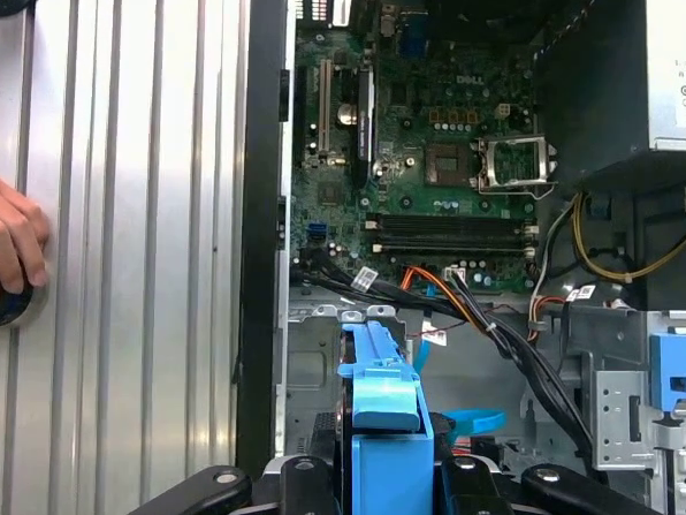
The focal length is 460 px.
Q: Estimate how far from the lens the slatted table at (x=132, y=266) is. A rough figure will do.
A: 424 mm
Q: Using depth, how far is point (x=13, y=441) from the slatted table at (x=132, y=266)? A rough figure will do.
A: 186 mm
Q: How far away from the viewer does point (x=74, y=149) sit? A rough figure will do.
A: 428 mm
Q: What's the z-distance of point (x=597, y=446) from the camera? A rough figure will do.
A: 278 mm
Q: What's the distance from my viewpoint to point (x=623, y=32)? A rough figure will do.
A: 321 mm
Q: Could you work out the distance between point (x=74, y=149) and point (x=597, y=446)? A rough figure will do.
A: 488 mm
